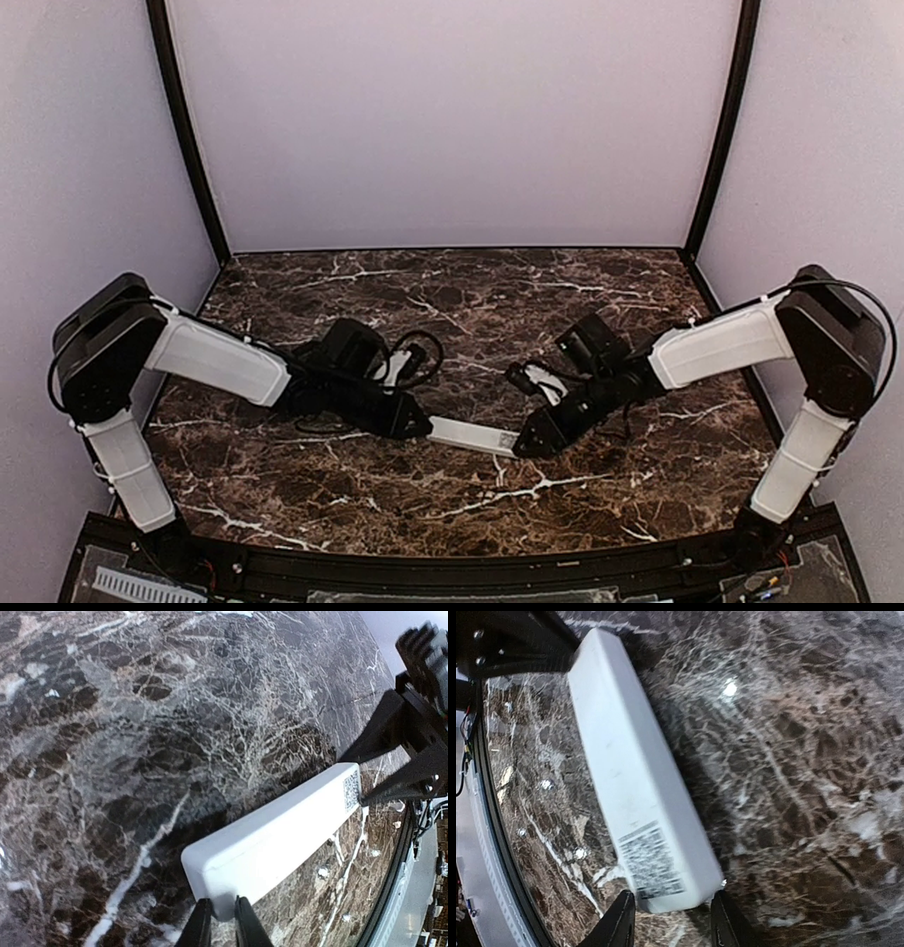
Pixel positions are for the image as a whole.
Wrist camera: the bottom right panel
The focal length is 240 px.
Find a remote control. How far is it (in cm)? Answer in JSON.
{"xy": [632, 787], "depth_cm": 9.3}
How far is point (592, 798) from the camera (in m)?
0.14
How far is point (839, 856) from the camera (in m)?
0.07
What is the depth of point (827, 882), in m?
0.07
